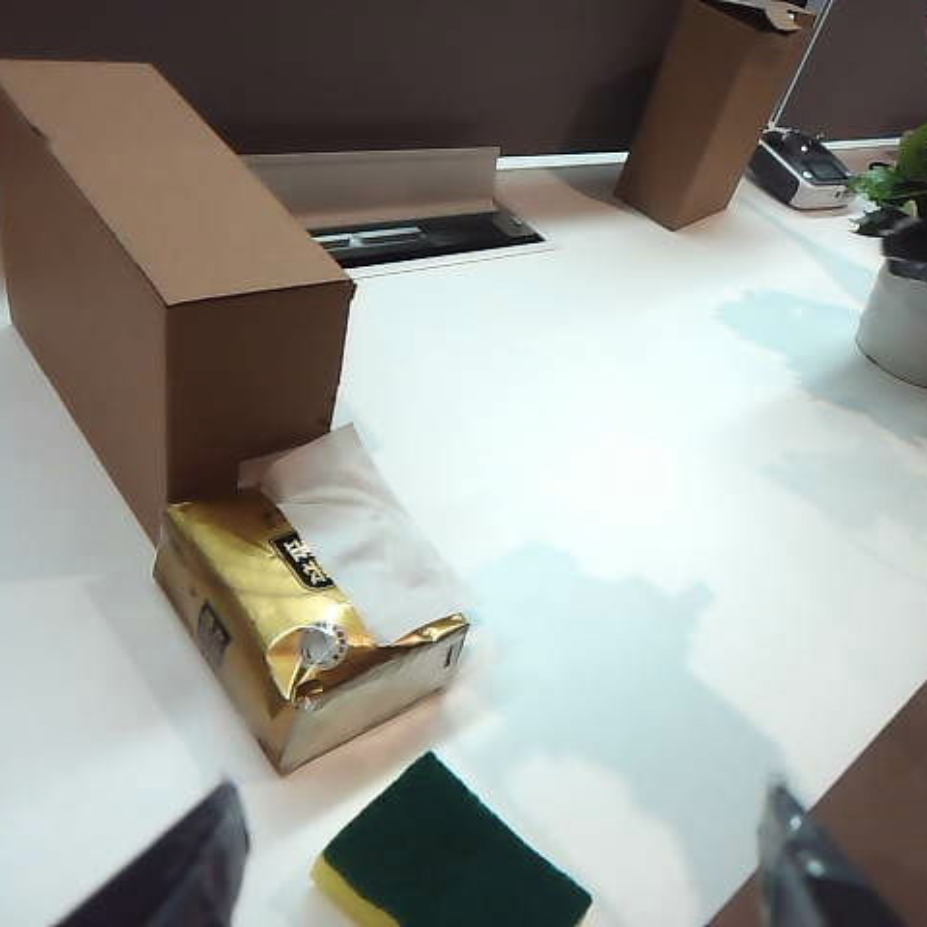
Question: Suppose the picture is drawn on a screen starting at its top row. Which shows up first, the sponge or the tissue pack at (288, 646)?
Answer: The tissue pack

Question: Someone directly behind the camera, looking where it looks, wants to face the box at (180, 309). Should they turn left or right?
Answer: Left

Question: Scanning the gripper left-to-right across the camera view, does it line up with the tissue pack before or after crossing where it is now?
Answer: Before

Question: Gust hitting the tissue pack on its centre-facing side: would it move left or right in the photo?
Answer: Left

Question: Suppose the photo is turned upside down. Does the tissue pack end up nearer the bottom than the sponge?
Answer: Yes

